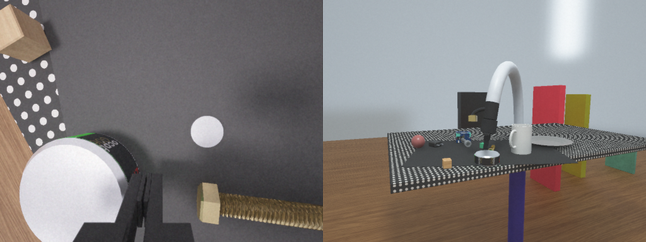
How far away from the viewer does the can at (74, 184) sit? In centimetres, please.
Depth: 10.3 cm.
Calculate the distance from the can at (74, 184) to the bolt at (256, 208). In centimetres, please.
Estimated: 12.4 cm.
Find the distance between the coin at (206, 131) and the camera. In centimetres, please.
12.2 cm or so.
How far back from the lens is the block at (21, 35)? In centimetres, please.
Around 11.3 cm.
